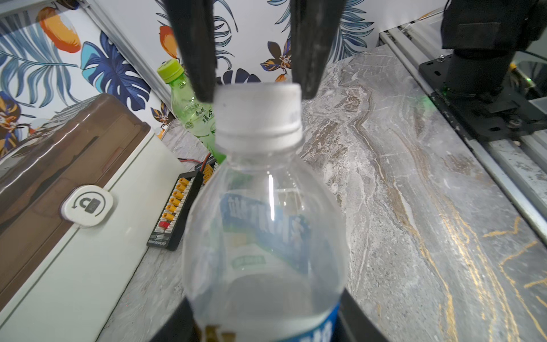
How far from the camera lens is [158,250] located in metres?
0.350

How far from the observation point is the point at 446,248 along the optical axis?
0.675 feet

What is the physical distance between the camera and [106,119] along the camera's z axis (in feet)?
1.032

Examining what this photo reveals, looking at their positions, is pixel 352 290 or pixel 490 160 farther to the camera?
pixel 490 160

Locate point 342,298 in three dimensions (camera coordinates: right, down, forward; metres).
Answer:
(0.029, 0.051, 0.076)

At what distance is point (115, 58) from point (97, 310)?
64.6cm

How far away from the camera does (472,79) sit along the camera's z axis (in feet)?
0.893

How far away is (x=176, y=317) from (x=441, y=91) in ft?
1.449

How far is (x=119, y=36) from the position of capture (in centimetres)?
59.3

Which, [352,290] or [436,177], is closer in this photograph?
[352,290]

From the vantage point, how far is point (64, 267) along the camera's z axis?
0.252 metres

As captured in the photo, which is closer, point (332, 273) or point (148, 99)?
point (332, 273)

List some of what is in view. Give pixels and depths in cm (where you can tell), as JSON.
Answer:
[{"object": "taller translucent green bottle", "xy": [186, 112], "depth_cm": 27.1}, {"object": "brown-lidded white box", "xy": [88, 260], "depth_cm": 27.6}, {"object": "small clear plastic bottle", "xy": [266, 237]}]

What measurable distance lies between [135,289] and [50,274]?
0.114 metres

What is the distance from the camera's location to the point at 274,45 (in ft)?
1.892

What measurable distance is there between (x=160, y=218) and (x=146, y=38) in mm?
548

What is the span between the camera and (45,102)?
0.438 metres

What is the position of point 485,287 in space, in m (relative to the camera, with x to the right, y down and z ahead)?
(0.202, 0.110, 0.179)
